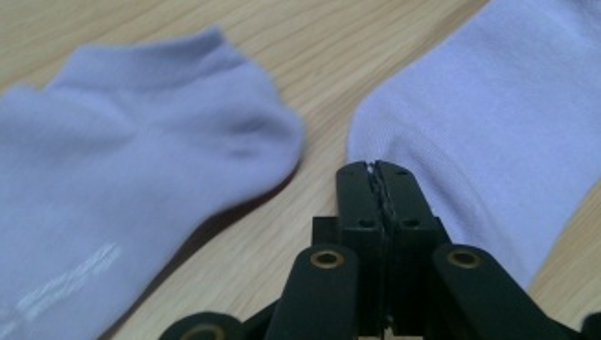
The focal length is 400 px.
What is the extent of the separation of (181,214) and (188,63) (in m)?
0.06

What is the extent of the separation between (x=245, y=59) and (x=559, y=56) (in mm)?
129

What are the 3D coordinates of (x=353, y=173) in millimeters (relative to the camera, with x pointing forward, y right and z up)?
(104, 14, -1)

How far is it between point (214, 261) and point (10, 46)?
0.401 ft

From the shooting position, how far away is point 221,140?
0.14m

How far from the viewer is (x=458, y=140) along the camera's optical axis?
142 millimetres

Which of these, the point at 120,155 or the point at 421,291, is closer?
the point at 421,291

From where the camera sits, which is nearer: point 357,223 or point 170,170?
point 357,223

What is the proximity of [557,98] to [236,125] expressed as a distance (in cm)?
12.9

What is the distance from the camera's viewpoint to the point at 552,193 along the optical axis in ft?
0.46

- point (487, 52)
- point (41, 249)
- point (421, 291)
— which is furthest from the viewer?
point (487, 52)

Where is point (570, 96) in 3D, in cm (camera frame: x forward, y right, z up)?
(15.5, 11.1, 3.0)

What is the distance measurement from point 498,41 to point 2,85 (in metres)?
0.20

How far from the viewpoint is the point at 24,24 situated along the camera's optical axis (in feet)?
0.56

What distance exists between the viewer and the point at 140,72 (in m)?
0.15

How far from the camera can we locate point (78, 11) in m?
0.17

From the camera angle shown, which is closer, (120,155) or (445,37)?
(120,155)

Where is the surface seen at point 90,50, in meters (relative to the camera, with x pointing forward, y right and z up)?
(0.158, -0.079, 0.045)

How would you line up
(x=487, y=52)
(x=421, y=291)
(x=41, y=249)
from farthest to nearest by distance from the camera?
(x=487, y=52)
(x=41, y=249)
(x=421, y=291)

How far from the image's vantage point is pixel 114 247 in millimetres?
132

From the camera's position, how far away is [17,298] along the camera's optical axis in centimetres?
12.5

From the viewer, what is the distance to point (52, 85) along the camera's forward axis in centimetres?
15.5

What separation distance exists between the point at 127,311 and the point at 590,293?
156mm
